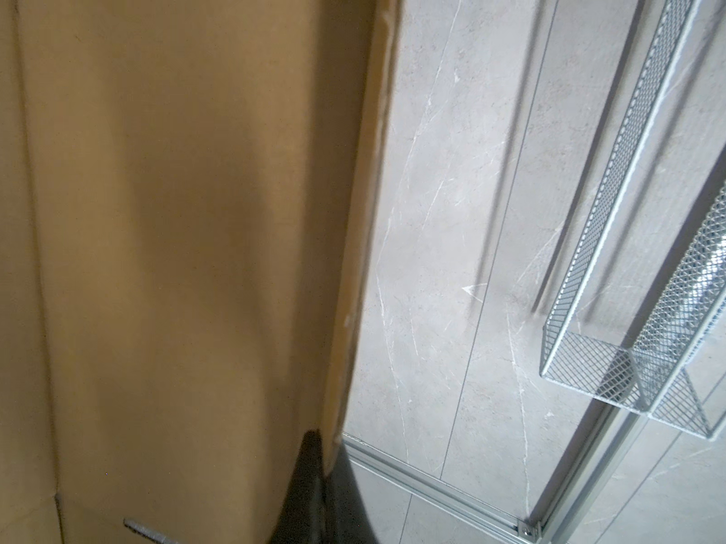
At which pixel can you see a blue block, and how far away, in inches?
I can't answer that: there isn't a blue block in the photo.

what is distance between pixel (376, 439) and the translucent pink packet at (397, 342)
I can't tell, because I don't see any translucent pink packet.

